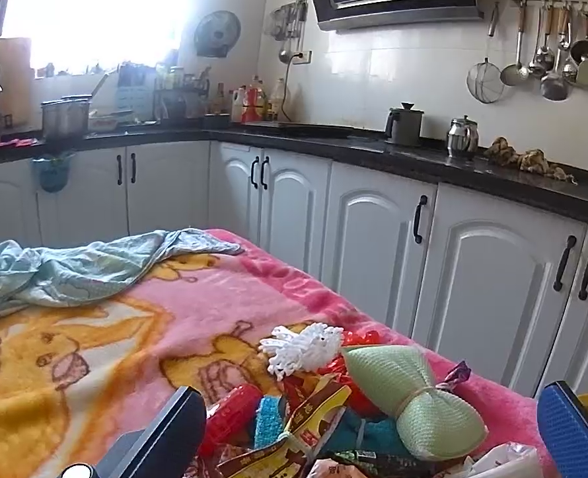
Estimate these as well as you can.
(1) How far is the surface at [514, 434] from me, looking through this camera?
Solution: approx. 0.3 meters
(2) Along the viewing direction, how far away is the surface at [393, 25]?
Solution: approx. 1.7 meters
(3) The surface at [197, 63] or the surface at [553, 73]: which one is farther away from the camera?
Solution: the surface at [197, 63]
(4) Does the camera see the surface at [174, 135] from a shorter distance than the surface at [298, 168]? Reply YES or NO.
Solution: NO
(5) What depth does the camera see the surface at [314, 157] at?
Solution: approx. 1.4 meters
